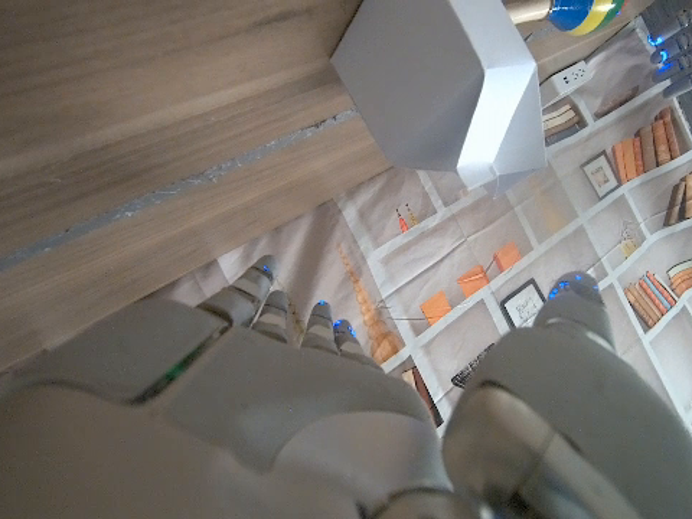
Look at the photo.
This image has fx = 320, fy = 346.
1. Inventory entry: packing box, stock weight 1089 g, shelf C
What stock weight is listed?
1089 g
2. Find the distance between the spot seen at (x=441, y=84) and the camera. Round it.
7 in
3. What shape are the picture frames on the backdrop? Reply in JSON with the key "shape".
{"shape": "rectangular"}
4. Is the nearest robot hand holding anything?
No, the nearest hand doesn't appear to be holding anything.
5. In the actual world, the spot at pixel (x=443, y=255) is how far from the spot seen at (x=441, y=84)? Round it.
18 in
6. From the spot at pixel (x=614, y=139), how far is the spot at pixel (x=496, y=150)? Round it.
32 in
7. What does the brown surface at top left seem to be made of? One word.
Wood
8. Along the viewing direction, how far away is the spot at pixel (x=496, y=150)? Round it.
8 in
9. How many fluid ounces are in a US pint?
16 fluid ounces
